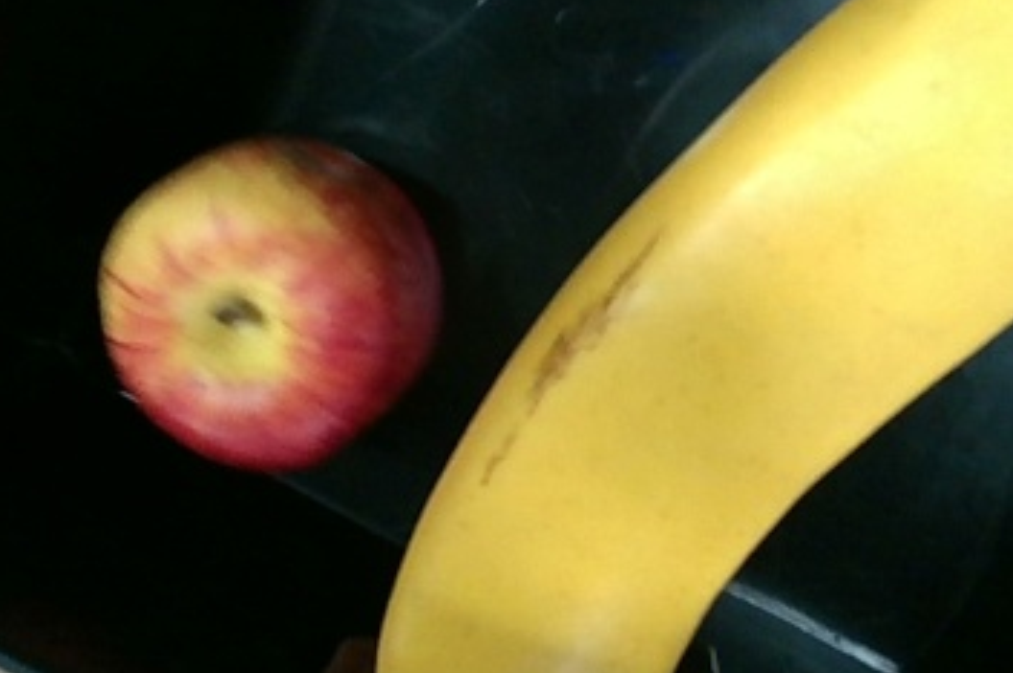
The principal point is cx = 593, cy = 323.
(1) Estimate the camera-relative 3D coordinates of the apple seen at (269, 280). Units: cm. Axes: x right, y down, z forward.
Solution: (-6.7, -0.9, 22.9)
